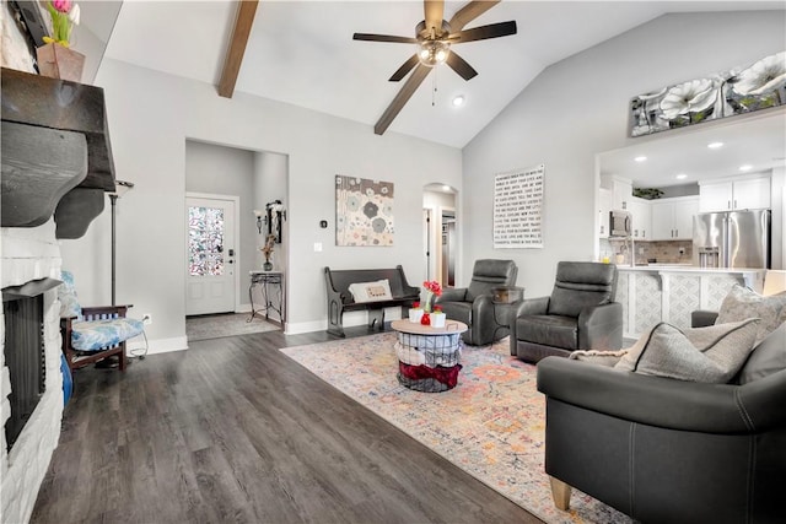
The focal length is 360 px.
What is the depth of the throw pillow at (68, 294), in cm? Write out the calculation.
Edges: (67, 270), (71, 318)
Physical size: about 37.9 cm
Size in the image = sqrt((71 - 67)^2 + (318 - 270)^2) = 48 px
Depth = focal length * physical size / size in the image = 360 * 37.9 / 48 = 284.2 cm
